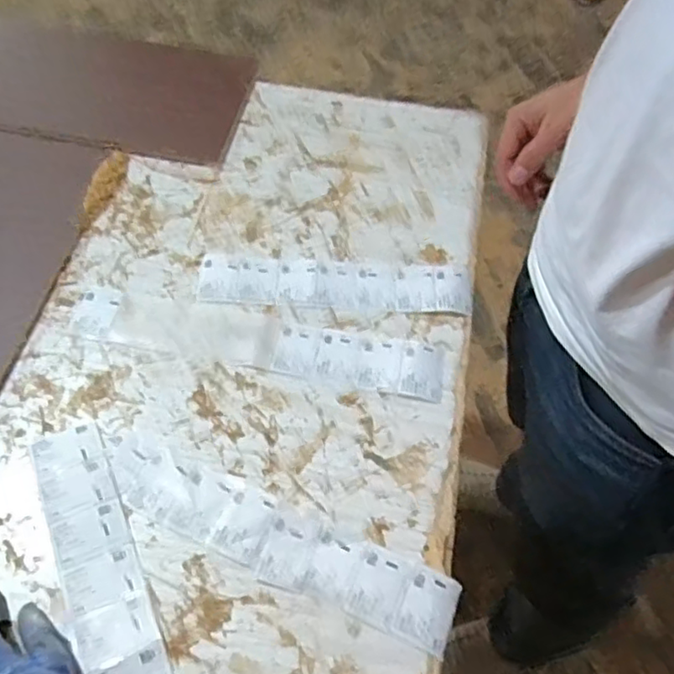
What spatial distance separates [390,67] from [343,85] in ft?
0.583

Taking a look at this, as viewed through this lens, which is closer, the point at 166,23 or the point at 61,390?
the point at 61,390

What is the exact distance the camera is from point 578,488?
0.656 metres

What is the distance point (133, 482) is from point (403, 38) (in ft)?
7.180

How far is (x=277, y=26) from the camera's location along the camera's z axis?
95.75 inches

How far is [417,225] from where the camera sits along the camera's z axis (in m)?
0.765

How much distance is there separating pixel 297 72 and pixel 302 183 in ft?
5.509

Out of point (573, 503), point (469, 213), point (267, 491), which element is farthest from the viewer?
point (469, 213)

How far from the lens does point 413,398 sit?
2.104 ft

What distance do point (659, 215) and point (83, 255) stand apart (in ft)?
1.868

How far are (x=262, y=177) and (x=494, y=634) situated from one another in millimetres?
890

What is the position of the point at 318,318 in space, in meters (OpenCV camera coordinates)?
(-0.020, -0.019, 0.687)

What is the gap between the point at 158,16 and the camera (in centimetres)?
248.7

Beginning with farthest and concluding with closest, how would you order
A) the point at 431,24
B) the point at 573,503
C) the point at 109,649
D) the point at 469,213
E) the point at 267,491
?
the point at 431,24
the point at 469,213
the point at 573,503
the point at 267,491
the point at 109,649

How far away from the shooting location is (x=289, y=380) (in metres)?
0.649

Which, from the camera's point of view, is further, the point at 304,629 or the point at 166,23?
the point at 166,23

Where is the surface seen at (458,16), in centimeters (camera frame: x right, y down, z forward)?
(44.0, -116.5, 240.5)

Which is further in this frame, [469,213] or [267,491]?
[469,213]

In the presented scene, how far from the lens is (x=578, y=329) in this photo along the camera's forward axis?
23.59 inches

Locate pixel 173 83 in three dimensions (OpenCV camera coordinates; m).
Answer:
(-0.220, -0.342, 0.893)

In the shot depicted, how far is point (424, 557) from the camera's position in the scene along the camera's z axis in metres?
0.557

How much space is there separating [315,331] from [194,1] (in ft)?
7.619

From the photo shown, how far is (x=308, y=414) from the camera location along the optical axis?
62.8 centimetres
